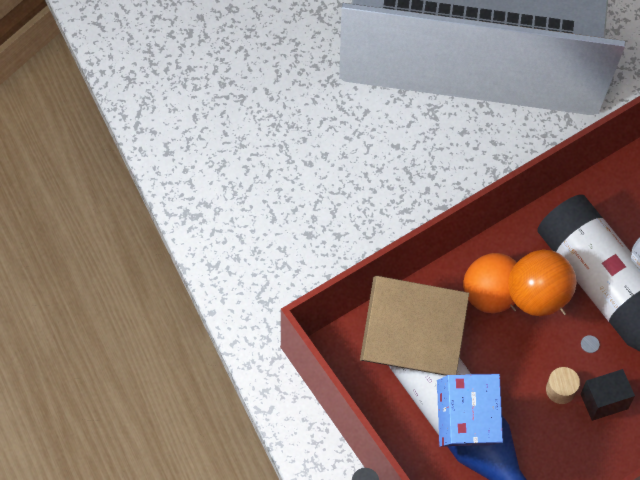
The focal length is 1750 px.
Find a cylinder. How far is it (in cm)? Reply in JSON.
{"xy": [562, 385], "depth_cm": 214.7}
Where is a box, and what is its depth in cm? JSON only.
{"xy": [469, 410], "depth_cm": 200.1}
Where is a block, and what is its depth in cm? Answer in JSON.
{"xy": [607, 394], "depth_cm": 212.5}
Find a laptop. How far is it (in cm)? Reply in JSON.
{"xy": [484, 50], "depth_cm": 221.1}
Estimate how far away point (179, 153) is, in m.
2.31
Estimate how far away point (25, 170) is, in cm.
314.5
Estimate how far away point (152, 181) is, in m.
2.29
